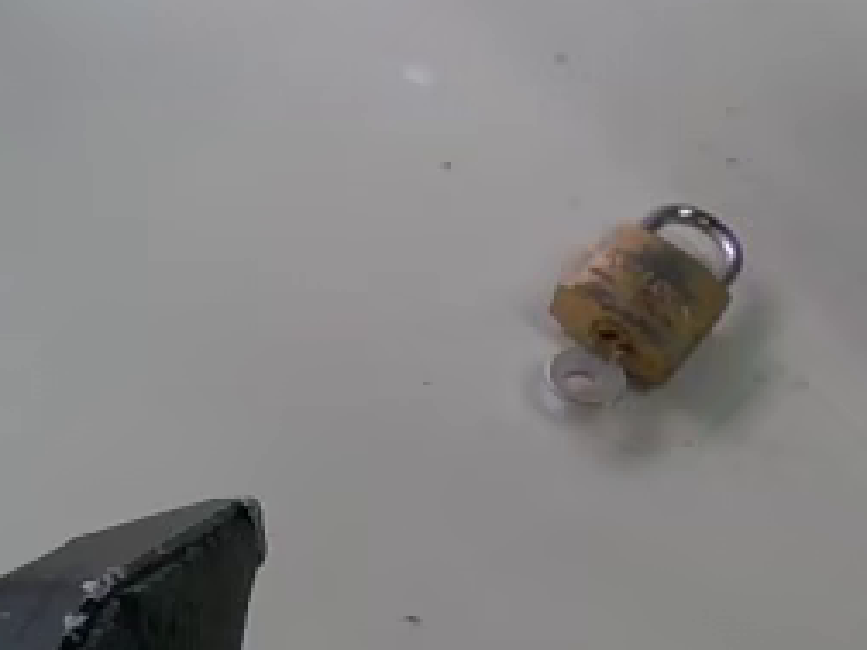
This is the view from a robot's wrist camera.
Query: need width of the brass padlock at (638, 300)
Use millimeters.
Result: About 23 millimeters, judging by the image.
